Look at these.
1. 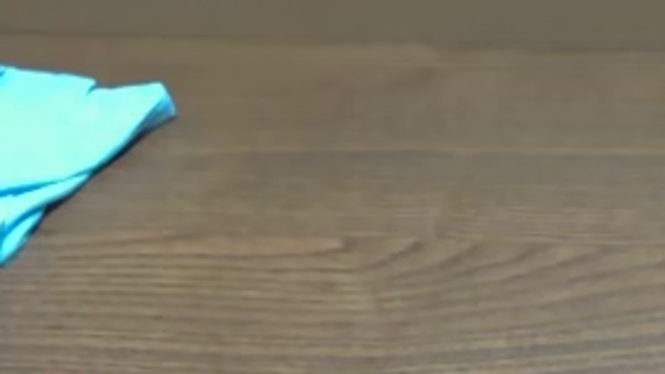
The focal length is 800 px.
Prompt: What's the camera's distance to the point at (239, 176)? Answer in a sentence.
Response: Measured from the camera, the point at (239, 176) is 0.474 m away.

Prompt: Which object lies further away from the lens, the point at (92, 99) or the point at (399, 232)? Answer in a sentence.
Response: Of the point at (92, 99) and the point at (399, 232), the one sitting further away is the point at (92, 99).

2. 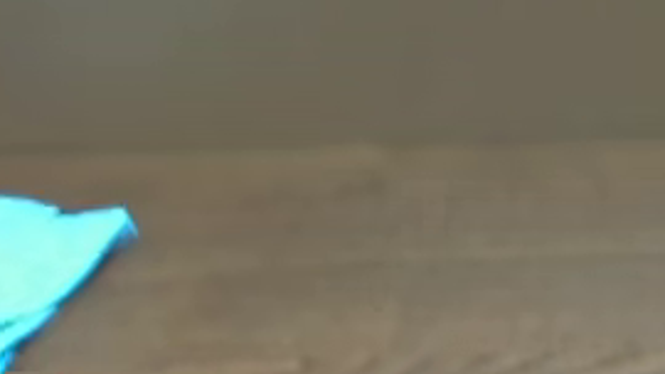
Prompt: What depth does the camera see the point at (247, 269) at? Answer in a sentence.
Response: From the viewpoint of this photo, the point at (247, 269) is 0.530 m away.

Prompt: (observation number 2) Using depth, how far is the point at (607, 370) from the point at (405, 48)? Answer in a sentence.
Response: A string stretched from the point at (607, 370) to the point at (405, 48) would measure 0.296 m.

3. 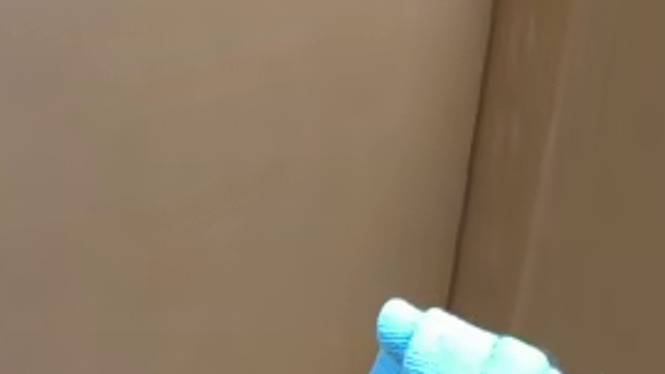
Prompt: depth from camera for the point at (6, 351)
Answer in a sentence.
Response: The estimated depth of the point at (6, 351) from the camera is 0.580 m.

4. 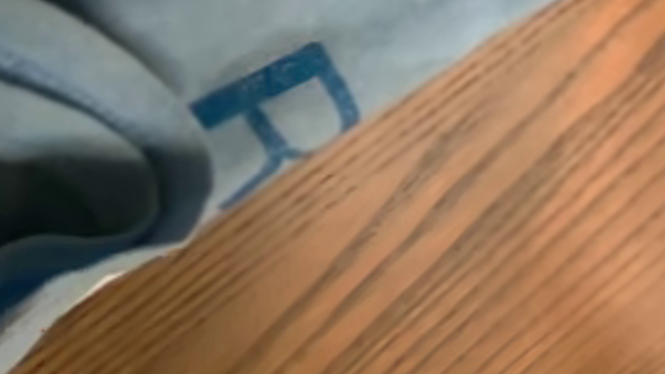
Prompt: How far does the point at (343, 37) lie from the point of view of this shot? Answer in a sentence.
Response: The depth of the point at (343, 37) is 0.142 m.

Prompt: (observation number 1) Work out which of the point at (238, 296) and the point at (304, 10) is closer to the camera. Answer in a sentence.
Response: Between the point at (238, 296) and the point at (304, 10), the one more in the foreground is the point at (238, 296).

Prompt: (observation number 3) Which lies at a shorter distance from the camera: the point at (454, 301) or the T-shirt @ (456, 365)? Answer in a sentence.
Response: Looking at the point at (454, 301) and the T-shirt @ (456, 365), what sits nearer the lens is the T-shirt @ (456, 365).

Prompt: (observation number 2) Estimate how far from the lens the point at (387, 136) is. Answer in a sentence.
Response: Seen from the camera, the point at (387, 136) lies at a depth of 0.653 m.

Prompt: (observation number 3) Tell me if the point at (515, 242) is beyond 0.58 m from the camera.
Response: Yes.

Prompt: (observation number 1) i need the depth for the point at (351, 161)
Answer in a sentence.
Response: The point at (351, 161) appears at a camera distance of 0.477 m.

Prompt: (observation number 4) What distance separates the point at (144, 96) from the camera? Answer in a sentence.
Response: The image puts the point at (144, 96) at a depth of 0.139 m.

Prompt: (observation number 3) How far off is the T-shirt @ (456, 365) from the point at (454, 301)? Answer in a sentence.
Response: The distance separating the point at (454, 301) and the T-shirt @ (456, 365) is roughly 0.846 m.

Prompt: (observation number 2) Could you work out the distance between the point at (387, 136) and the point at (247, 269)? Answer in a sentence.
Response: The 3D distance between the point at (387, 136) and the point at (247, 269) comes to 0.182 m.

